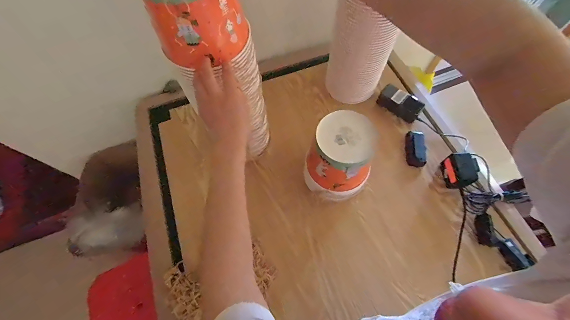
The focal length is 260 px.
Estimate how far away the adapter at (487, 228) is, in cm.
62.8
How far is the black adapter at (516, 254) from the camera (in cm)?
60.0
